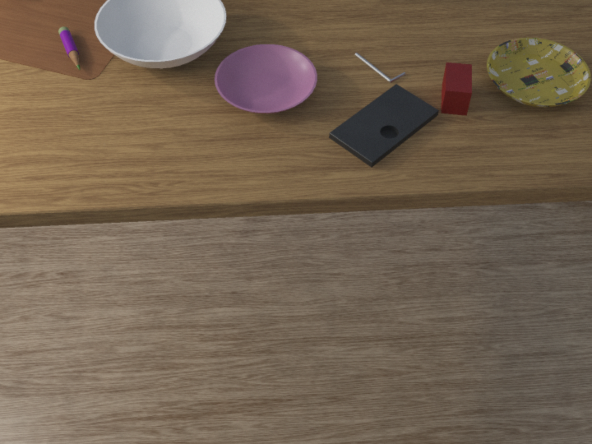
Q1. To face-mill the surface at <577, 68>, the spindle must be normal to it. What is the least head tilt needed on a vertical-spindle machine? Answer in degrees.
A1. 48 deg

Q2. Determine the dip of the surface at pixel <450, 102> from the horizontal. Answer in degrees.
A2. 90 deg

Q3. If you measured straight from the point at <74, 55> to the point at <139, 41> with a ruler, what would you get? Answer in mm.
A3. 95 millimeters

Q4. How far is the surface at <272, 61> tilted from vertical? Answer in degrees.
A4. 56 deg

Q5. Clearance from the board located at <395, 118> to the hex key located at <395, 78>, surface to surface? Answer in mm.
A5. 12 millimeters

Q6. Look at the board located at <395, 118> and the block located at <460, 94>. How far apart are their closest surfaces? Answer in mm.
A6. 6 millimeters

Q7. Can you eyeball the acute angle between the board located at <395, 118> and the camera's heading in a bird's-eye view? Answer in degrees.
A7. 45 deg

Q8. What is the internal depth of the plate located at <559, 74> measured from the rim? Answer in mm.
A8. 16 millimeters

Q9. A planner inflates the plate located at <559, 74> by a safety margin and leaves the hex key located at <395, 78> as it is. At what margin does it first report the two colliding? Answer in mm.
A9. 110 millimeters

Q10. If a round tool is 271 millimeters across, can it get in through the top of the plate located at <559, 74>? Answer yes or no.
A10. no

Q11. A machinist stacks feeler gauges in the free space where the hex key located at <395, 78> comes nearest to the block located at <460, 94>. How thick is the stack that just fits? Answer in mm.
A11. 52 millimeters

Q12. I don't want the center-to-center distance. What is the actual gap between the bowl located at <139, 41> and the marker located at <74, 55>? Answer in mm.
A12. 45 millimeters

